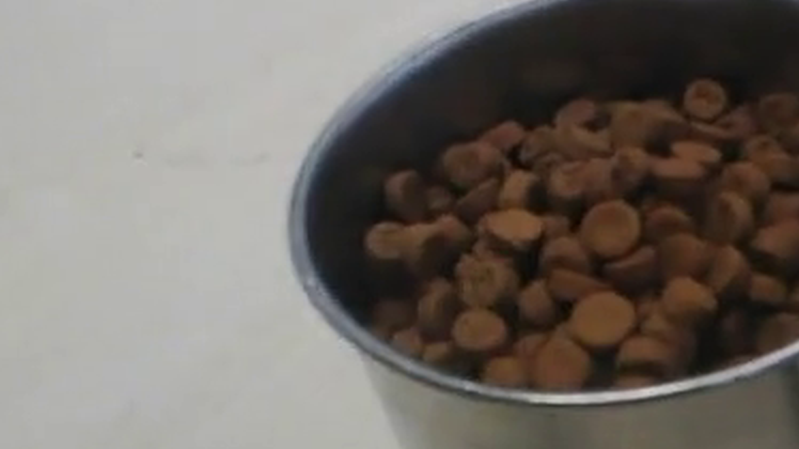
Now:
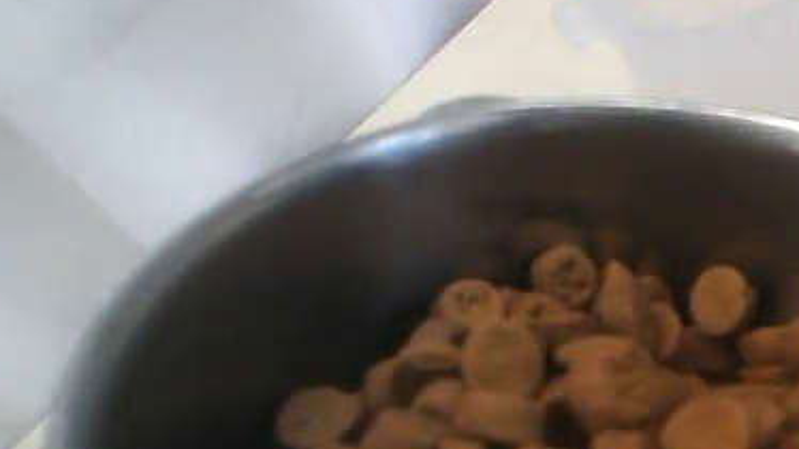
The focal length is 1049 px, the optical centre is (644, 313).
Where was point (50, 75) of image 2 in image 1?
out of view
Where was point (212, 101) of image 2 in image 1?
out of view
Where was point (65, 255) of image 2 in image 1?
out of view
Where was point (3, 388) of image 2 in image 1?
out of view
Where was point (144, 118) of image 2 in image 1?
out of view
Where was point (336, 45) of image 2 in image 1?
out of view
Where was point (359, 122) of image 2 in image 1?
out of view
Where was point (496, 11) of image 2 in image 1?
out of view
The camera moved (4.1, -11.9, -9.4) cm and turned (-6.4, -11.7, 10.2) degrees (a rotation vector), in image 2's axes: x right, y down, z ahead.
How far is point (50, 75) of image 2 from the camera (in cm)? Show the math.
Match in image 1: out of view, so can't triangulate
Depth by eye: about 42.3 cm
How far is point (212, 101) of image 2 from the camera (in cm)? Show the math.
Match in image 1: out of view, so can't triangulate
Depth by eye: about 47.2 cm
